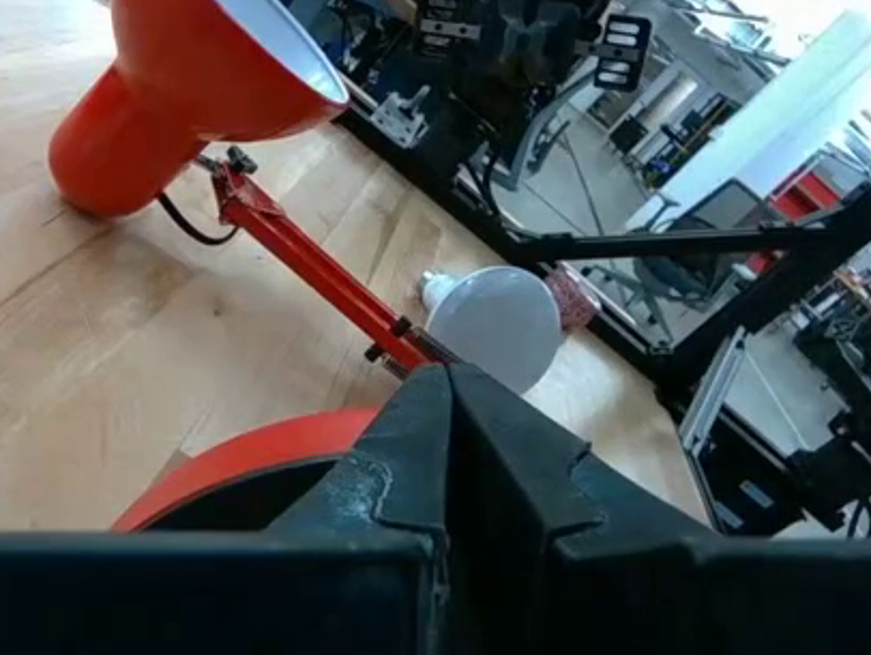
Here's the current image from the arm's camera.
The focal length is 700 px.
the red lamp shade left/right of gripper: left
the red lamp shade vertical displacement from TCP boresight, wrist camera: 3.8 cm up
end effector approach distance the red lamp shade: 17.7 cm
